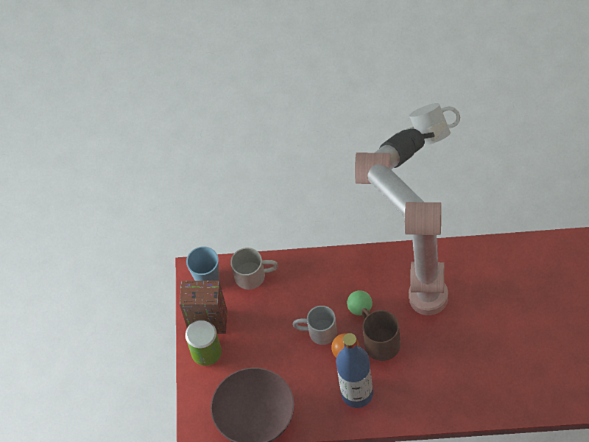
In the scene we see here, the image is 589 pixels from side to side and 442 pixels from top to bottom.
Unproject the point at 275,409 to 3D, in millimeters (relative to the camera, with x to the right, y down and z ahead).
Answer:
(-45, 449, 4434)

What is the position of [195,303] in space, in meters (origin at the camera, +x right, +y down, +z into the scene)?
(-0.234, 0.196, 4.416)

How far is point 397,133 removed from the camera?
4.380 meters

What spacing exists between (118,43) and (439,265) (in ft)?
6.332

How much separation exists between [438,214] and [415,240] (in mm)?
125

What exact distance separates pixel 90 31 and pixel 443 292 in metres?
2.033

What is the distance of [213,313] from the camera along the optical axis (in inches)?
175.32

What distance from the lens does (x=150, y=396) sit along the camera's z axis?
537.8 centimetres

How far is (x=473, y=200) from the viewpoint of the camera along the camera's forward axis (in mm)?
5597

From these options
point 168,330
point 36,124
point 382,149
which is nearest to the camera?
point 382,149

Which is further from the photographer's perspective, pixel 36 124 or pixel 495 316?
pixel 36 124

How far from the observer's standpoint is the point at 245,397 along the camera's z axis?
175.44 inches

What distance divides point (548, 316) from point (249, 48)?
180.2cm

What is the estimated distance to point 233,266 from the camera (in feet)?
15.022

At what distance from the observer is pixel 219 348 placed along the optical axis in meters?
4.493

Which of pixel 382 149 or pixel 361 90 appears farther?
pixel 361 90

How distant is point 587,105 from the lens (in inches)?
225.30
